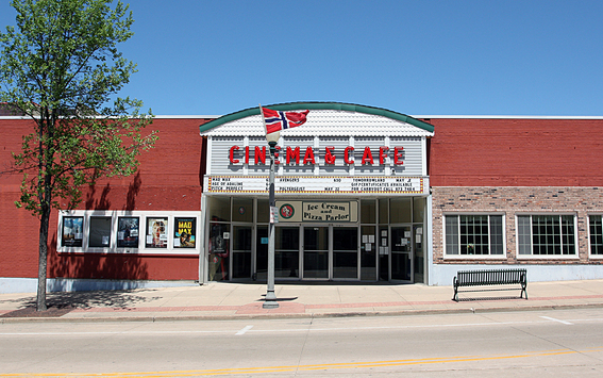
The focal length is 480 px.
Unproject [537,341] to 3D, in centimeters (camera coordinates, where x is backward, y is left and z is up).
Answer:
(-873, -436, -281)

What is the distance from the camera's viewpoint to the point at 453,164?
58.2ft

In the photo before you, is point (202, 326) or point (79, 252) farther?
point (79, 252)

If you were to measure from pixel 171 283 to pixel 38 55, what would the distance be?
342 inches

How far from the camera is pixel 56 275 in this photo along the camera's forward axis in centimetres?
1816

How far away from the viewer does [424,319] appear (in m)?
11.6

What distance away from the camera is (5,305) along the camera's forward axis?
15214mm

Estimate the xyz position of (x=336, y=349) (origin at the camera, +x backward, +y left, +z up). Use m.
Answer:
(-8.51, -0.63, -2.86)

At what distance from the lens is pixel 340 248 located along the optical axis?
1950 centimetres

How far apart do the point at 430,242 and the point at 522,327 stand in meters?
7.25

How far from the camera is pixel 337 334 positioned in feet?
32.8

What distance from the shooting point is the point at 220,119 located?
17799mm

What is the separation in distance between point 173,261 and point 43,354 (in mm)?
9095

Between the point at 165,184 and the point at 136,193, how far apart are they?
3.63 feet

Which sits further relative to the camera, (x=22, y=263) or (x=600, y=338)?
(x=22, y=263)

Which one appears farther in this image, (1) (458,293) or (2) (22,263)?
(2) (22,263)

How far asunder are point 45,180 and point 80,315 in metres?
3.93

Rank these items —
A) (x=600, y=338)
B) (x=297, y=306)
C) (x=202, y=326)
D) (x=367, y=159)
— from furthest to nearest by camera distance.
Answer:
(x=367, y=159) → (x=297, y=306) → (x=202, y=326) → (x=600, y=338)

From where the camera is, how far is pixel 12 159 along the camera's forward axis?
1876 cm

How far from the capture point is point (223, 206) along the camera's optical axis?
62.8 feet

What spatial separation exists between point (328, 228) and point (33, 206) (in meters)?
10.5

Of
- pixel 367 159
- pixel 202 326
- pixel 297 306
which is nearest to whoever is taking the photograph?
pixel 202 326

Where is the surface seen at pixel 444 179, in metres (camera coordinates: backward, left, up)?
(-17.69, -5.28, 0.35)
